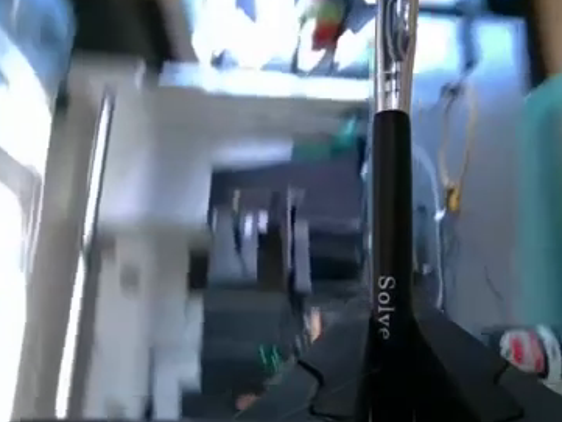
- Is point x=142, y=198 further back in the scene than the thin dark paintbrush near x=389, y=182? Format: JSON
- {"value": true}
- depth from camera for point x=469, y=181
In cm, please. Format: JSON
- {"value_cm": 269.6}
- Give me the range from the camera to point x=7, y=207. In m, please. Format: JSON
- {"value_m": 3.460}
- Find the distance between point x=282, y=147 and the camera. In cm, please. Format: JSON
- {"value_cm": 471.1}
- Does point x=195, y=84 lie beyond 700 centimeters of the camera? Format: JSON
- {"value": false}
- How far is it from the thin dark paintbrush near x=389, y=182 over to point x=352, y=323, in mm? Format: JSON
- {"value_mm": 27}
